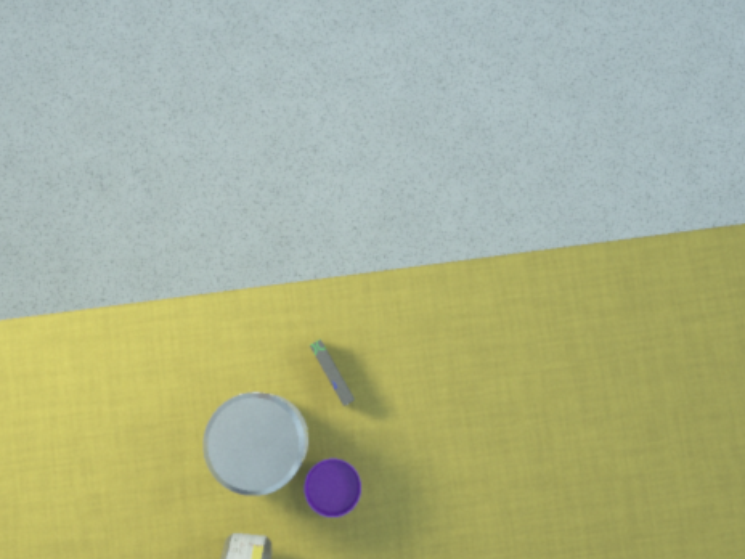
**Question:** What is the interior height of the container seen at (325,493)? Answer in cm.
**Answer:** about 1.5 cm

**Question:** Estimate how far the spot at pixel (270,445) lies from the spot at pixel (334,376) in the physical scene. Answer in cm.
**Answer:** about 10.1 cm

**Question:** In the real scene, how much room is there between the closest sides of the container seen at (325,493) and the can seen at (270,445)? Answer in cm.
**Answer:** about 0.9 cm

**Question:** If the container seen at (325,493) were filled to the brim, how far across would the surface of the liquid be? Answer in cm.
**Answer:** about 4.4 cm

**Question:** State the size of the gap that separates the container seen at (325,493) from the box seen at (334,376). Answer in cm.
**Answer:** about 4.2 cm

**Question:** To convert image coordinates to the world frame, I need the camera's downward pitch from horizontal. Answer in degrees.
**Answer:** about 83 deg

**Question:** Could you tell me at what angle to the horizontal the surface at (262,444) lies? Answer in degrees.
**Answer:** about 0 deg

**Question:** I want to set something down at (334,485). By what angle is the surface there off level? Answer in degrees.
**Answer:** about 0 deg

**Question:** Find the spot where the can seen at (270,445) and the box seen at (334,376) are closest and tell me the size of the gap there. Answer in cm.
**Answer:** about 3.3 cm

